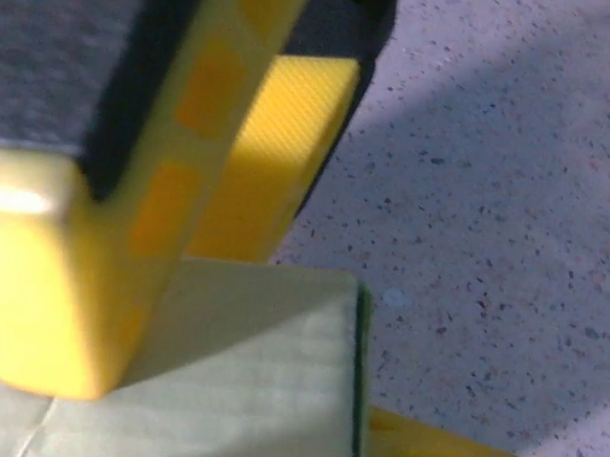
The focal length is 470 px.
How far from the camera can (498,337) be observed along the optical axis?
6.67 inches

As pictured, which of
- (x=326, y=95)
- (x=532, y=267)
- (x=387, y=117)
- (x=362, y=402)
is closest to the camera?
(x=362, y=402)

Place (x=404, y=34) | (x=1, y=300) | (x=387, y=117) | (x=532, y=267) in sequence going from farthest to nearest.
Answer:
(x=404, y=34)
(x=387, y=117)
(x=532, y=267)
(x=1, y=300)

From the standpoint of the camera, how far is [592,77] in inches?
8.98

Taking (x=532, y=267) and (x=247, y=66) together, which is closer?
(x=247, y=66)

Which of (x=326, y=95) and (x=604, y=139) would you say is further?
(x=604, y=139)

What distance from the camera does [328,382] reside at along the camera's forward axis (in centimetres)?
6.0

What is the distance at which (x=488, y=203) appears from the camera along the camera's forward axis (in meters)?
0.19

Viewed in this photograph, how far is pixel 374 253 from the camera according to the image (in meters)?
0.18

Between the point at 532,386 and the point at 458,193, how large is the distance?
0.252 feet

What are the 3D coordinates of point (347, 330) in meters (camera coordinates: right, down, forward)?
(0.006, 0.014, 0.064)

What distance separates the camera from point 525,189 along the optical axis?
198mm

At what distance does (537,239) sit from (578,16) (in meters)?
0.13

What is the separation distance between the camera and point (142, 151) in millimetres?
35

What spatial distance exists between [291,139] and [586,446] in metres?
0.14

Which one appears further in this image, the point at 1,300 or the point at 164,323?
the point at 164,323

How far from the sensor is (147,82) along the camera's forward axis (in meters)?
0.03

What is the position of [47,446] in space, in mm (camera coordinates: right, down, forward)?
(-30, 26, 52)

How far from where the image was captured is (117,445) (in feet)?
0.17

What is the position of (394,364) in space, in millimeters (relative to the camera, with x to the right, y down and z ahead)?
(31, 47, 162)

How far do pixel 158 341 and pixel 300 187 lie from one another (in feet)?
0.16

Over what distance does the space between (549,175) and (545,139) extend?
18mm

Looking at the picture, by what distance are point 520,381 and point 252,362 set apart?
135mm
